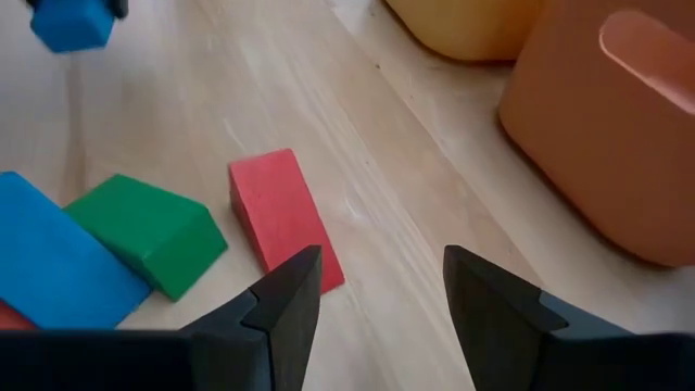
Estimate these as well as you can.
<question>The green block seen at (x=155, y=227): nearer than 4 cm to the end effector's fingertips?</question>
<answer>no</answer>
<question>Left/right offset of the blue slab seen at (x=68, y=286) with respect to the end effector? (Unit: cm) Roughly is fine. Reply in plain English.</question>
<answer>The lateral shift required before the jaws line up with the blue slab seen at (x=68, y=286) is 11 cm to the left.</answer>
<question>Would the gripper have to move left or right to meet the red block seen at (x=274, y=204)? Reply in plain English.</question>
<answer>To grasp the red block seen at (x=274, y=204), the jaws have to slide left.</answer>
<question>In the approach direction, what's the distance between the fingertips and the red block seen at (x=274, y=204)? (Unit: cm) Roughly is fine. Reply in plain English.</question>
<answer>For the fingertips to be even with the red block seen at (x=274, y=204), the arm must advance 4 cm.</answer>
